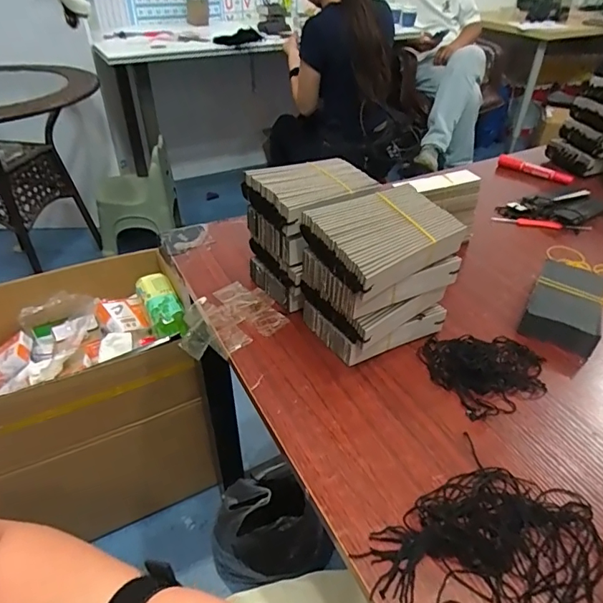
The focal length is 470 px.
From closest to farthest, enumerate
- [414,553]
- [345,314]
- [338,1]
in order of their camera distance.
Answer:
[414,553] < [345,314] < [338,1]

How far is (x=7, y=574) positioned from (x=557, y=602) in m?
0.361

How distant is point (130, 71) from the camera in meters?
1.685

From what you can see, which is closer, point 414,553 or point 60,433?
point 414,553

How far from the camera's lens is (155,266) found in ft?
3.616

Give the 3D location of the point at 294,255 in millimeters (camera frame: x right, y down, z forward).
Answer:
(-8, -51, 520)

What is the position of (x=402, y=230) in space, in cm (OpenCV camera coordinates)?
(9.7, -6.8, 44.8)

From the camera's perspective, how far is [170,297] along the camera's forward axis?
102.7 cm

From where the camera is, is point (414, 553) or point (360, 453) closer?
point (414, 553)

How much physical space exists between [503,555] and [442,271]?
10.01 inches

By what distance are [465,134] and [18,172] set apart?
1988 millimetres

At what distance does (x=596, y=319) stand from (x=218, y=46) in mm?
1698

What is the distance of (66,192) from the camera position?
1.891m

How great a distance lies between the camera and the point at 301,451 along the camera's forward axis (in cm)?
42.0

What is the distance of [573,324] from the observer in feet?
1.684

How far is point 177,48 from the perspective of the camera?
5.881 ft

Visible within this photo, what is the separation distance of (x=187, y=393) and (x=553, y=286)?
0.678 metres

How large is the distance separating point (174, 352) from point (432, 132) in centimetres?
182.3

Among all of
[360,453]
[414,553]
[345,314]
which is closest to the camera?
[414,553]

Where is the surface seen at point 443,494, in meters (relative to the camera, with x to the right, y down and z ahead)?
(0.117, 0.158, 0.383)

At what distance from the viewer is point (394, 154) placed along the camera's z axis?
1.739m

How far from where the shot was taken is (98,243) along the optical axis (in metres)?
2.182

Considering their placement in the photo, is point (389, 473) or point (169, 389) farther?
point (169, 389)
